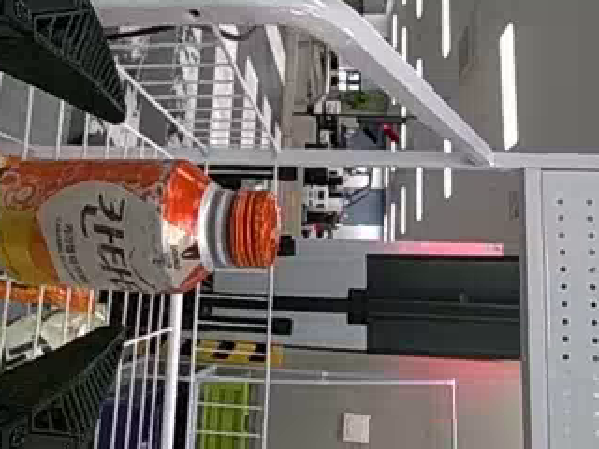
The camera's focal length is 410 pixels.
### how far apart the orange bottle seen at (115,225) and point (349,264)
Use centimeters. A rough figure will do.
roughly 186 cm

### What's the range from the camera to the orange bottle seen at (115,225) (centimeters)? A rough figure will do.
roughly 17 cm

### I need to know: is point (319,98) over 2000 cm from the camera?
no

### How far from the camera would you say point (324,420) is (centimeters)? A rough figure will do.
roughly 191 cm

